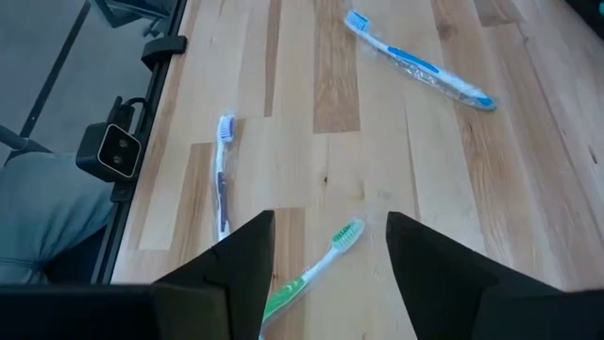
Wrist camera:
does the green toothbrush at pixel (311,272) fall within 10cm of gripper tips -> No
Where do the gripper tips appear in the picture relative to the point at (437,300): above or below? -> Above
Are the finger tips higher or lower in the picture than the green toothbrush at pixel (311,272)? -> Higher
